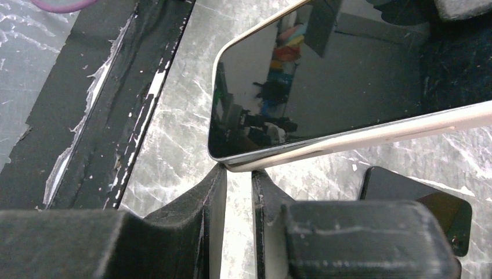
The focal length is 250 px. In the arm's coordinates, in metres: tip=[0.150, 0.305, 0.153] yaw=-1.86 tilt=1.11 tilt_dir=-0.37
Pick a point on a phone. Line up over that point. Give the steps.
Phone: at (339, 78)
Where the gripper would land: (240, 170)
Gap right in the image ≈ 0.027 m
Gap up in the image ≈ 0.027 m
Image right, in the arm's axes = (cos(yaw), sin(yaw)) = (cos(-1.86), sin(-1.86)) = (-0.285, -0.958)
Image up, in the arm's axes = (-sin(yaw), cos(yaw)) = (0.958, -0.285)
Move = gap right × image right + gap up × image up = 0.027 × (-0.285, -0.958) + 0.027 × (0.958, -0.285) = (0.018, -0.034) m
New position = tip + move = (0.150, 0.305) + (0.018, -0.034) = (0.168, 0.271) m
Distance to move = √(0.018² + (-0.034)²) = 0.038 m
Lined up to begin with (within 0.02 m)? 0.038 ≥ 0.02, so no
